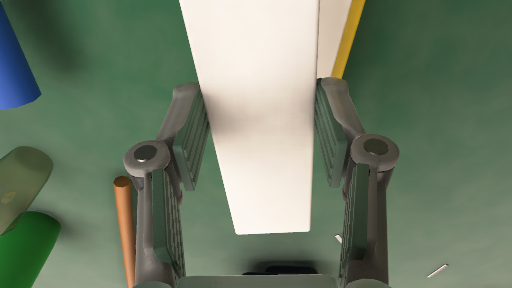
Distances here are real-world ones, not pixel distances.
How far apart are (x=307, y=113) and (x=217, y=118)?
4.1cm

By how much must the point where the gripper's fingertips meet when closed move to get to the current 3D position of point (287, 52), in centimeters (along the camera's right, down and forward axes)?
(1.0, -2.5, -1.5)

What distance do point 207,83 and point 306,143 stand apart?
0.185 feet

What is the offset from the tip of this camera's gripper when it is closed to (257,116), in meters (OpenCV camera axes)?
(-0.001, -0.002, 0.006)

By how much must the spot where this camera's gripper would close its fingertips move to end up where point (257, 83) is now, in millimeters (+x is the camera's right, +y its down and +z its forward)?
(-1, -14, -6)

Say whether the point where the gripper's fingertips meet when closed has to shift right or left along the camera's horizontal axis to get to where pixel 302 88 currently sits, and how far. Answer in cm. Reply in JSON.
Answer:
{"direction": "right", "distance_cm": 1.8}

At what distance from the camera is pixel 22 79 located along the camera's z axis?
0.241 m

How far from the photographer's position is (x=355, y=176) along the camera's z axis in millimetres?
95

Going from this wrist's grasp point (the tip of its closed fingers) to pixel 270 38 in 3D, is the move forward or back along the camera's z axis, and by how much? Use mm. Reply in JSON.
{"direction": "back", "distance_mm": 19}

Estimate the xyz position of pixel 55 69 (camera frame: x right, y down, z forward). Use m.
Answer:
(-0.193, -0.072, 0.297)

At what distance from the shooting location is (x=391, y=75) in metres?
0.298

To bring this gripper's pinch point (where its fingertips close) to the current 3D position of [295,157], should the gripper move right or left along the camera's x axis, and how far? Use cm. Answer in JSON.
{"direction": "right", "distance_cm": 1.8}

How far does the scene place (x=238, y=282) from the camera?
0.061 metres

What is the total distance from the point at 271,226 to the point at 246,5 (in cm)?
13.7

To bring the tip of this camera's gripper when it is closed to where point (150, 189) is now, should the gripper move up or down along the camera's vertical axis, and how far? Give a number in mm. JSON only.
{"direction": "down", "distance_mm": 25}

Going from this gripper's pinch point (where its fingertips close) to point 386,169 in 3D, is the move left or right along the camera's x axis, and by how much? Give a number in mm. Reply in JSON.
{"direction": "right", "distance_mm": 39}

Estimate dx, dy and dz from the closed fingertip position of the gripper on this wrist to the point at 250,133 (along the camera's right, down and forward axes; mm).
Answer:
(-5, 6, 12)

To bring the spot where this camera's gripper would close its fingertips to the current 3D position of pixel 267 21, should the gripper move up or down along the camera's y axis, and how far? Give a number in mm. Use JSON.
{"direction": "up", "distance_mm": 34}

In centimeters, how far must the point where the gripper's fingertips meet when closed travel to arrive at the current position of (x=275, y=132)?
1.5

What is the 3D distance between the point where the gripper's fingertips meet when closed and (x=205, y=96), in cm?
2.6
